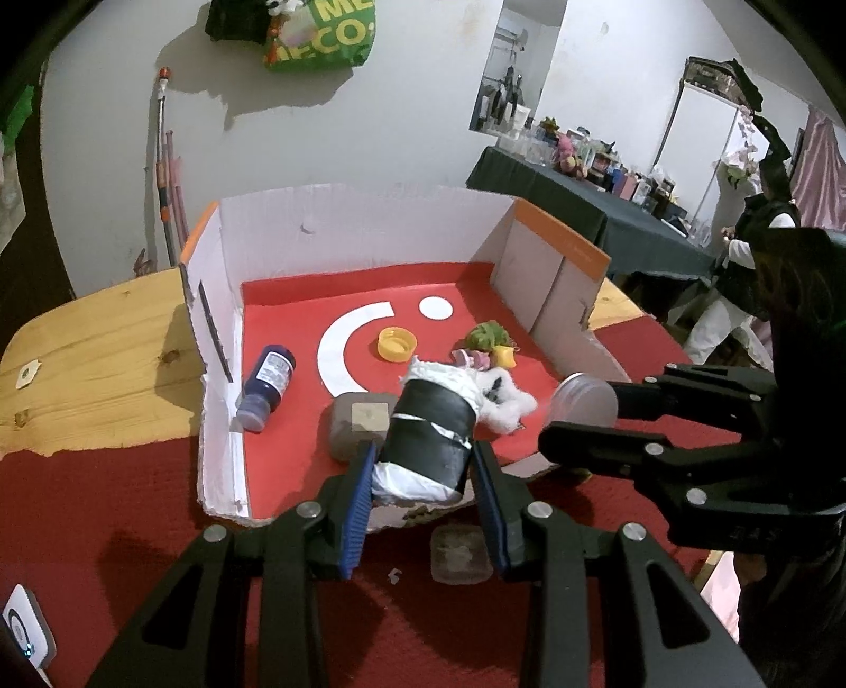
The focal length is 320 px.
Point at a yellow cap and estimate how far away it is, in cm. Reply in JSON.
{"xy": [395, 344], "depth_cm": 25.5}
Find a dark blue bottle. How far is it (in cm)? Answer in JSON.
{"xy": [267, 387], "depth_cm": 18.5}
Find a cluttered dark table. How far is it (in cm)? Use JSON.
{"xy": [582, 201], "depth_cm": 76.7}
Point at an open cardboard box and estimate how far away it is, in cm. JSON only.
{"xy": [370, 228], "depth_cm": 26.1}
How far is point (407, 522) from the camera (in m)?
0.133
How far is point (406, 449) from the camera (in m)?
0.107
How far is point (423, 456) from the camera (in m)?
0.106
